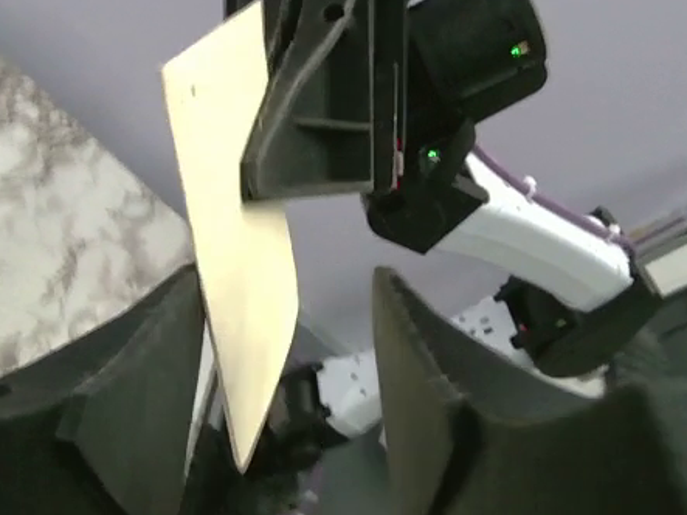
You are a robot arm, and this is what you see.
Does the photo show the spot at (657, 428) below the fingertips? yes
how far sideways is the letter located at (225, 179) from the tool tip left: 16 millimetres
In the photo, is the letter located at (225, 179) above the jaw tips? yes
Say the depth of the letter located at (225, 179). 154 millimetres
